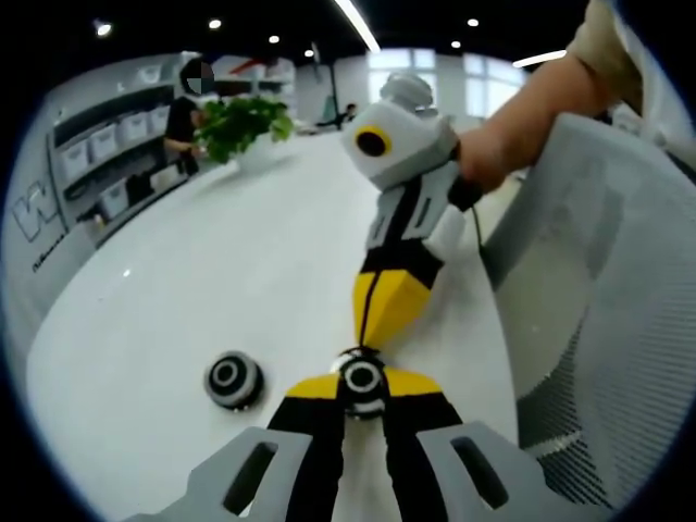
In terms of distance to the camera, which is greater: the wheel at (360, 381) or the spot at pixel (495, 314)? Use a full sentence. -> Between the spot at pixel (495, 314) and the wheel at (360, 381), the one that lies farther from the camera is the spot at pixel (495, 314).
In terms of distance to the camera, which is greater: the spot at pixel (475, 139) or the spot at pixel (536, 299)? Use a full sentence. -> Between the spot at pixel (536, 299) and the spot at pixel (475, 139), the one that lies farther from the camera is the spot at pixel (536, 299).
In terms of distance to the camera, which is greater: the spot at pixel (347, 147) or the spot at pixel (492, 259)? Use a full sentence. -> Between the spot at pixel (492, 259) and the spot at pixel (347, 147), the one that lies farther from the camera is the spot at pixel (492, 259).
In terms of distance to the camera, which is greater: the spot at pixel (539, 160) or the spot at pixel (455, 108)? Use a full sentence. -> Between the spot at pixel (455, 108) and the spot at pixel (539, 160), the one that lies farther from the camera is the spot at pixel (455, 108).
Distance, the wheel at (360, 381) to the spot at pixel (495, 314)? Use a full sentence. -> Going straight from the wheel at (360, 381) to the spot at pixel (495, 314) covers 12.6 centimeters.
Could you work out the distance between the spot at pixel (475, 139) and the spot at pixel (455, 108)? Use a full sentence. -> The distance of the spot at pixel (475, 139) from the spot at pixel (455, 108) is about 504.6 centimeters.
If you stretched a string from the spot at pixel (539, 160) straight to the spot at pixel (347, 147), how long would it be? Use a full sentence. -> Going straight from the spot at pixel (539, 160) to the spot at pixel (347, 147) covers 19.5 centimeters.
